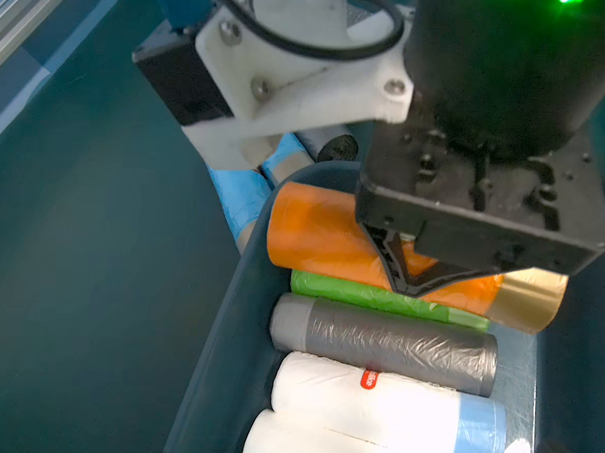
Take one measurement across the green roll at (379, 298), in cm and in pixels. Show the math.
Physical span ≈ 14.4 cm
Edges: (291, 280), (489, 321)
Span in pixels = sqrt((489 - 291)^2 + (321 - 280)^2) = 202 px
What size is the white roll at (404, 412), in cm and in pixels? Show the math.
Physical span ≈ 14.4 cm
Edges: (277, 373), (504, 444)
Span in pixels = sqrt((504 - 277)^2 + (444 - 373)^2) = 238 px
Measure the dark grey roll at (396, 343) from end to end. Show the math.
Physical span ≈ 15.4 cm
Edges: (272, 315), (496, 367)
Span in pixels = sqrt((496 - 272)^2 + (367 - 315)^2) = 230 px
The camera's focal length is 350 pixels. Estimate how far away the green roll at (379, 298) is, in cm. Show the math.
Depth = focal length * physical span / span in pixels = 350 * 14.4 / 202 = 25.0 cm
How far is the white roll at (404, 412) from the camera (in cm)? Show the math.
Depth = focal length * physical span / span in pixels = 350 * 14.4 / 238 = 21.2 cm
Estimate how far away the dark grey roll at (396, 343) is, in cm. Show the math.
Depth = focal length * physical span / span in pixels = 350 * 15.4 / 230 = 23.4 cm
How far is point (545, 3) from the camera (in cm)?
7.1
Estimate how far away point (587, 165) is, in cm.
9.7
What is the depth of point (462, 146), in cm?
10.0
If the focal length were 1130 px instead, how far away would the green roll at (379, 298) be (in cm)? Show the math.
Depth = focal length * physical span / span in pixels = 1130 * 14.4 / 202 = 80.6 cm
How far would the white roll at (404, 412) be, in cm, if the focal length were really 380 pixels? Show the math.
Depth = focal length * physical span / span in pixels = 380 * 14.4 / 238 = 23.0 cm
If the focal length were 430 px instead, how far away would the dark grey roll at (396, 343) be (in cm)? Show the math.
Depth = focal length * physical span / span in pixels = 430 * 15.4 / 230 = 28.8 cm
